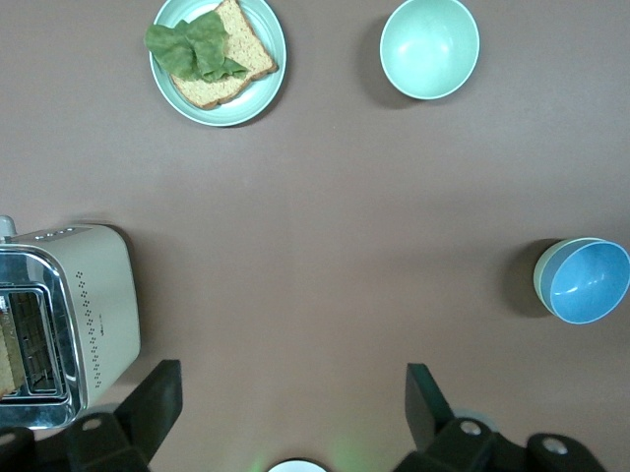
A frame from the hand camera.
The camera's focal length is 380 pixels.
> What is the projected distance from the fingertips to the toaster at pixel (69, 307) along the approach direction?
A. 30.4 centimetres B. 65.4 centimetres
A
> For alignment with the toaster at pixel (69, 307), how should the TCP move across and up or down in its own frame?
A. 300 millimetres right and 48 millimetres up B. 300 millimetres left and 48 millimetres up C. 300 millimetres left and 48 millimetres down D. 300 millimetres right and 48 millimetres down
C
